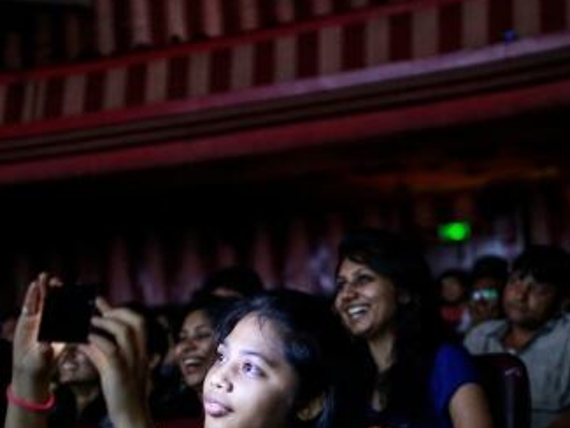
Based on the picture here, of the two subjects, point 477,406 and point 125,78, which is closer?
point 477,406

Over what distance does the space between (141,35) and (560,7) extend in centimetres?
562

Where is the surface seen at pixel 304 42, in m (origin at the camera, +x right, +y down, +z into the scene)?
(0.13, -1.26, 7.44)

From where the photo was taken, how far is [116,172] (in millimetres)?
7615

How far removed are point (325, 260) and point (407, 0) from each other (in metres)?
4.13

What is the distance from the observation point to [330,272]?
415 inches

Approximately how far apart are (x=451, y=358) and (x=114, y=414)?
119 centimetres

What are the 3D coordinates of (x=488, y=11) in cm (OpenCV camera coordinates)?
(133, -134, 692)

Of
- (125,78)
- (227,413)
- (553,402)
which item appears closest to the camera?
(227,413)

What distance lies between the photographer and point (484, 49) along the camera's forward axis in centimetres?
678

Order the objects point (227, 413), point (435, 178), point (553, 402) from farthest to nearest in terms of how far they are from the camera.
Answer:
1. point (435, 178)
2. point (553, 402)
3. point (227, 413)

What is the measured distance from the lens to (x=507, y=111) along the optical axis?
6659 millimetres

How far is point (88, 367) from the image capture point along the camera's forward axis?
2818 mm

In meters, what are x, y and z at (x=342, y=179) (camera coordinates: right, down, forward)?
(0.49, -0.29, 8.80)

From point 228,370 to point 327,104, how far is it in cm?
583

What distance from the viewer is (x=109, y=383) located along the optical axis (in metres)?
1.15

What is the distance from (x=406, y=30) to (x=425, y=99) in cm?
58

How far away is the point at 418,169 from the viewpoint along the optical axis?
338 inches

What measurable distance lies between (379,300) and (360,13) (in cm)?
533

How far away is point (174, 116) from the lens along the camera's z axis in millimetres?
7401

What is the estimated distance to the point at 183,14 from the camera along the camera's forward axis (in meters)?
11.3

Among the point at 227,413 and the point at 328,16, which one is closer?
the point at 227,413
